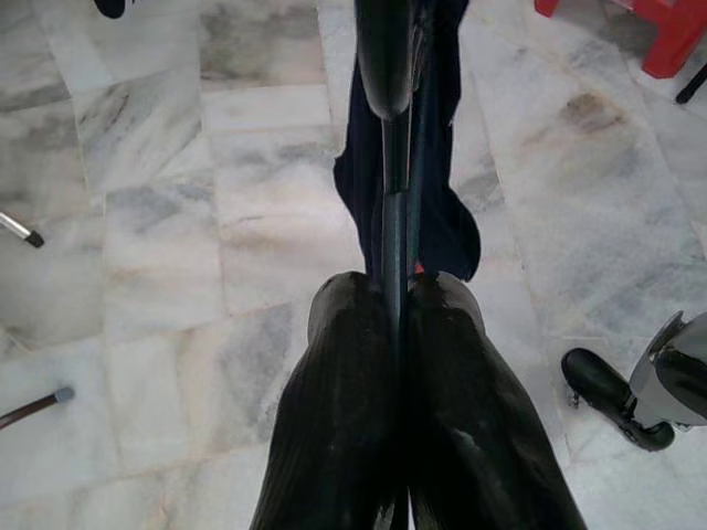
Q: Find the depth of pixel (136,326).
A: Roughly 89.6 cm from the viewpoint.
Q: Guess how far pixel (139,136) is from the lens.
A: 103.4 cm, roughly.
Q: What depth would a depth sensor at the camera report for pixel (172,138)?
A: Approximately 102.0 cm.
